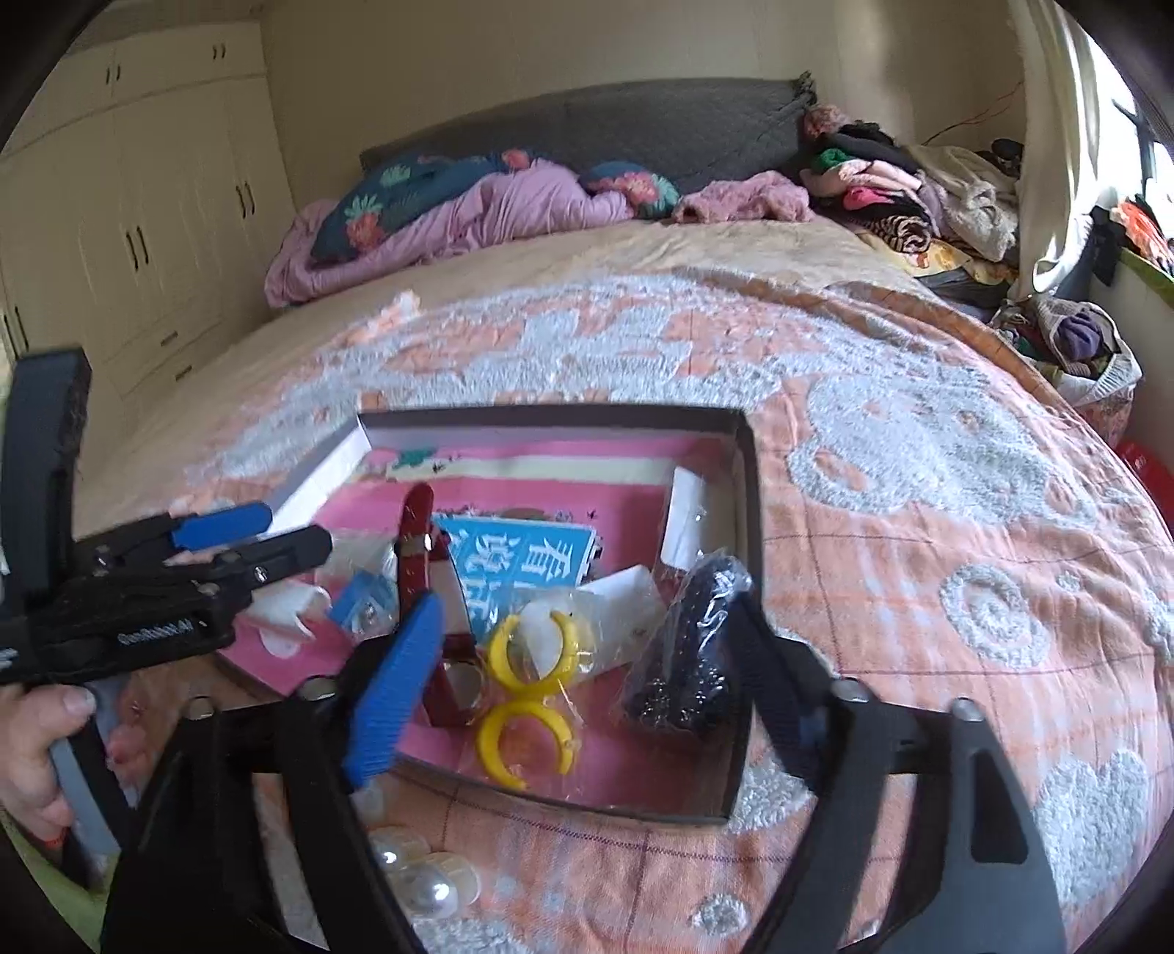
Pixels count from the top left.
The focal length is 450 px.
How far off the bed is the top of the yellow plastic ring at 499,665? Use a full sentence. The top of the yellow plastic ring at 499,665 is 3.5 centimeters above the bed.
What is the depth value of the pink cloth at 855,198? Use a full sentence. The range from the camera to the pink cloth at 855,198 is 102.3 centimeters.
